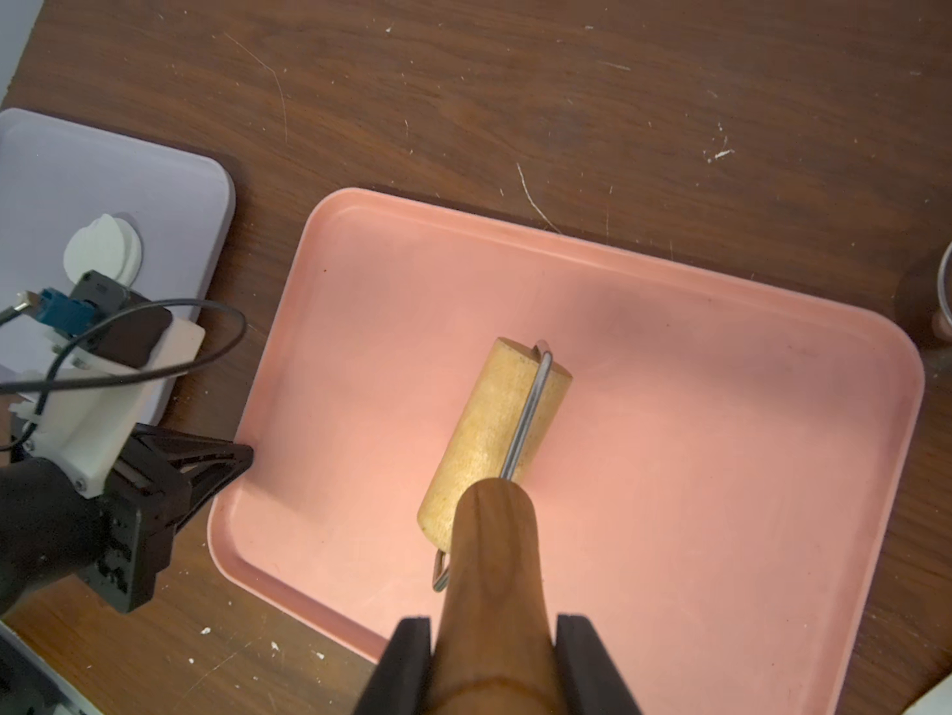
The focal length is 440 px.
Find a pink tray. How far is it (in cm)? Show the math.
Location: (706, 473)
Endpoints: (249, 396), (873, 572)
Size in pixels = sqrt((873 - 249)^2 + (572 - 396)^2) = 648 px
Actual size: about 40.1 cm
Distance from the camera = focal length * actual size / size in pixels = 440 * 40.1 / 648 = 27.2 cm
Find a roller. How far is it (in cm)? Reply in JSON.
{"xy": [493, 433], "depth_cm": 19.4}
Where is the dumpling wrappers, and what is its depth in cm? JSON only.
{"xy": [102, 249], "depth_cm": 37.4}
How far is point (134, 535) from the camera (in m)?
0.214
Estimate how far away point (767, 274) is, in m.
0.263
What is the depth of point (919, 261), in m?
0.243
